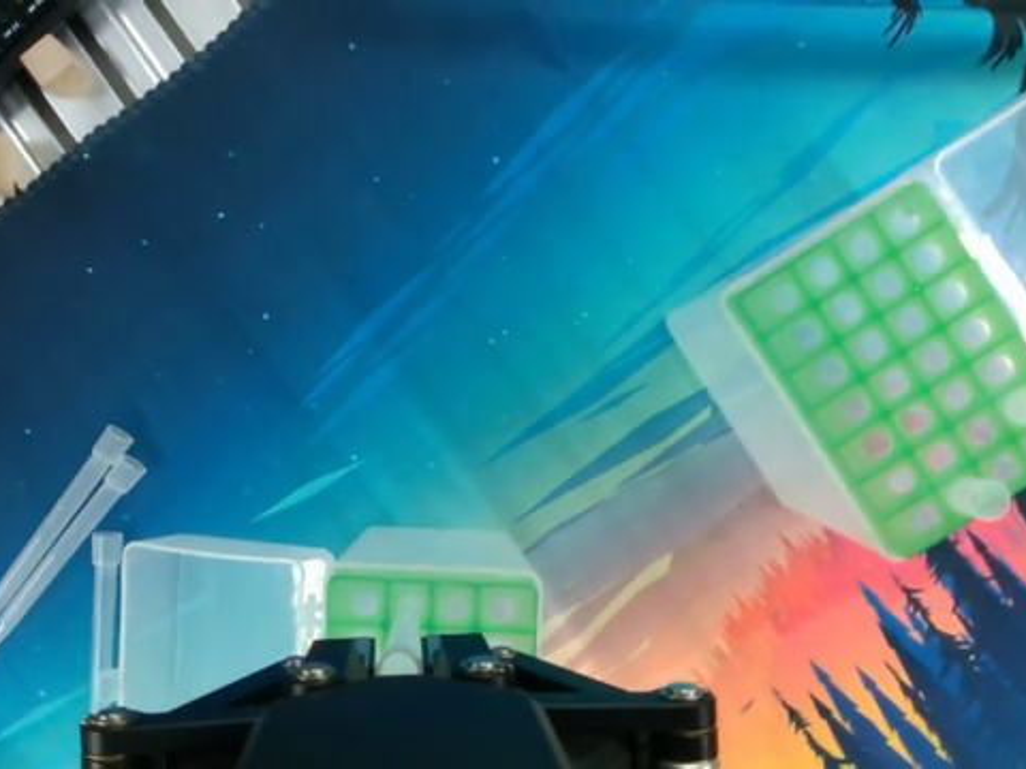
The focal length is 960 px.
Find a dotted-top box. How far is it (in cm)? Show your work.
Location: (877, 323)
Opposite edges: (812, 432), (1005, 310)
Span in the image = sqrt((1005 - 812)^2 + (432 - 310)^2) = 228 px
Actual span ≈ 8.4 cm
Depth = focal length * actual span / span in the image = 960 * 8.4 / 228 = 35.4 cm
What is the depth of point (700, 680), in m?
0.508
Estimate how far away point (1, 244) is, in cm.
51.8
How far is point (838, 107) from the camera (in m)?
0.496
